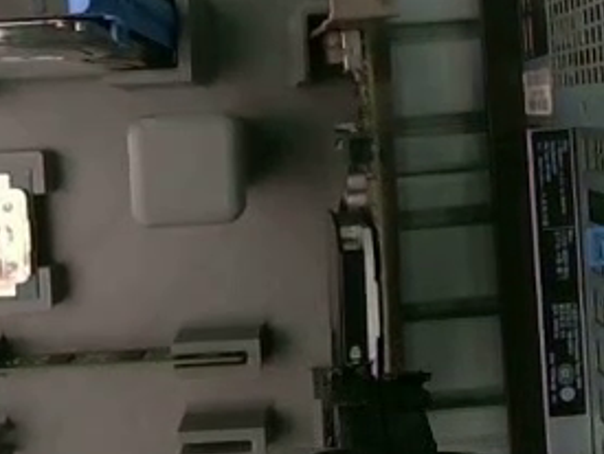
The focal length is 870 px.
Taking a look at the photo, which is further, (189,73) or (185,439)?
(185,439)

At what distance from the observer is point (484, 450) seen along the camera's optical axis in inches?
15.05

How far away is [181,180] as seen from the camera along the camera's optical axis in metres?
0.225

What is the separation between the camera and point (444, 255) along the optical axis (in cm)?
37.4

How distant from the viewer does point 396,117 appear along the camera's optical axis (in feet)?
1.201

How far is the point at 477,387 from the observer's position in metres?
0.380

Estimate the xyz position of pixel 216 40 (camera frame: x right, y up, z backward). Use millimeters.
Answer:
(-36, 78, -358)

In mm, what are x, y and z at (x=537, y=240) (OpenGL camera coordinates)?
(97, -5, -355)

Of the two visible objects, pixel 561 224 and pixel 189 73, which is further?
pixel 561 224

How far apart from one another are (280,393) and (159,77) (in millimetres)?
144

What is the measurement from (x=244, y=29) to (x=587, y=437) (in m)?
0.221

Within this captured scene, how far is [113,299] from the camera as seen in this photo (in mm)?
371

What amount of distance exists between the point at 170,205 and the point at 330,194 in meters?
0.148

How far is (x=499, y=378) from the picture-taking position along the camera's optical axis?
37.8cm

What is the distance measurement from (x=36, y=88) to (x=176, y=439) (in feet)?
0.522

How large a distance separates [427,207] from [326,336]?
70 mm

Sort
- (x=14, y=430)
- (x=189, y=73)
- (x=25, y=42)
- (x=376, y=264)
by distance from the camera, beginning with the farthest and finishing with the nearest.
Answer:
(x=14, y=430), (x=189, y=73), (x=376, y=264), (x=25, y=42)

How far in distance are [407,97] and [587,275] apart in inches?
4.12

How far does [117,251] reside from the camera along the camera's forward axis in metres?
0.369

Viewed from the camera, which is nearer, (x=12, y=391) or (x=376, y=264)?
(x=376, y=264)

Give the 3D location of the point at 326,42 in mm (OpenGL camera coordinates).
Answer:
(9, 70, -323)

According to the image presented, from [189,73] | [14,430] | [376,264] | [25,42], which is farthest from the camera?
[14,430]

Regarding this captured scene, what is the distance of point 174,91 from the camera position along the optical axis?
0.360m
